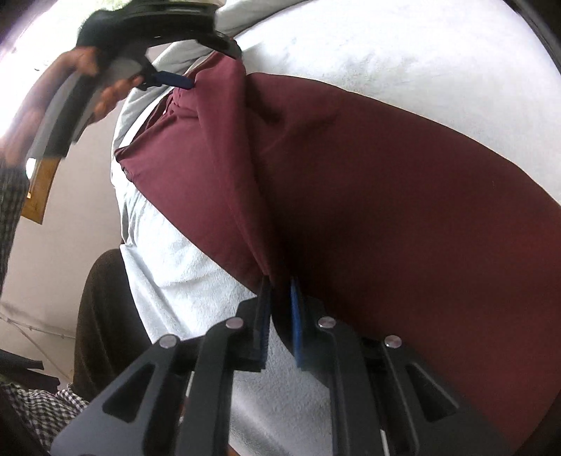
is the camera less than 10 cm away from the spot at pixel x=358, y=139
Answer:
no
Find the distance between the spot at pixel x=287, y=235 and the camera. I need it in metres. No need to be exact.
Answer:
It's roughly 0.15 m from the lens.
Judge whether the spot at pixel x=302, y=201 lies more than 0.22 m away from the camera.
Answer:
no
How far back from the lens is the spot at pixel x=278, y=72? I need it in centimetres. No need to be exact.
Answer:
Maybe 23 cm.
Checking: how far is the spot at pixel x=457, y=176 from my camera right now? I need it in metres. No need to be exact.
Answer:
Somewhere near 0.10 m.
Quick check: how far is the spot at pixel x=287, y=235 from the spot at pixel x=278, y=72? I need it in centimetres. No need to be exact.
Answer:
Around 23 cm, point to point.
